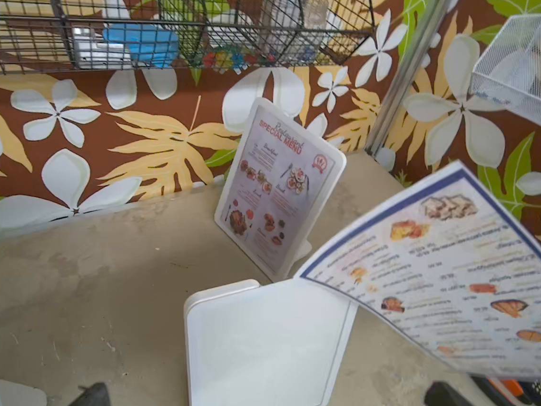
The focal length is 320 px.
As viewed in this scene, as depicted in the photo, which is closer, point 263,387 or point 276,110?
point 263,387

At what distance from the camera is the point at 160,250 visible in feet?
1.68

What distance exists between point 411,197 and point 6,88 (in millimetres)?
473

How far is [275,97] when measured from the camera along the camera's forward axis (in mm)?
633

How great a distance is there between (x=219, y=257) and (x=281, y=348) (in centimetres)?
24.9

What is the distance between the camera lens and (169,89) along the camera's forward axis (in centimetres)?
50.8

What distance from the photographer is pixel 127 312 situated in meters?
0.43

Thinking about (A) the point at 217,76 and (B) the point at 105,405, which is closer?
(B) the point at 105,405

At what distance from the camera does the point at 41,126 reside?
17.47 inches

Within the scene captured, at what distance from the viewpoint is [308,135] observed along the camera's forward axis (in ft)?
1.41

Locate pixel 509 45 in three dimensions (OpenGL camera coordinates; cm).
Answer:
(40.3, 24.7, -54.8)

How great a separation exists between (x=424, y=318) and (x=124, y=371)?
0.34 metres

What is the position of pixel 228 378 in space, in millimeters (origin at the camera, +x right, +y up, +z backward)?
(-38, -149, -283)

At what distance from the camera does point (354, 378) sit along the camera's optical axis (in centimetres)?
42.7

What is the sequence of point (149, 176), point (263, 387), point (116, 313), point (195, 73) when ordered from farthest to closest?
point (149, 176), point (195, 73), point (116, 313), point (263, 387)

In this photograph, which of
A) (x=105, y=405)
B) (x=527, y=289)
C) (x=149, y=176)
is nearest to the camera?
(x=105, y=405)

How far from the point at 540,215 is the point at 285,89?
0.54 metres

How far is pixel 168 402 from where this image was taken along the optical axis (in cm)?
36.6

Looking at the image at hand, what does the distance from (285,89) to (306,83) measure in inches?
2.04

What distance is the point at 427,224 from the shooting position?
182 millimetres

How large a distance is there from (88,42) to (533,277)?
38.0 cm

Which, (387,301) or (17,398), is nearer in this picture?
(387,301)

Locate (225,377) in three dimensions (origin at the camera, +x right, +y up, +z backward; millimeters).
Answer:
(-40, -147, -281)
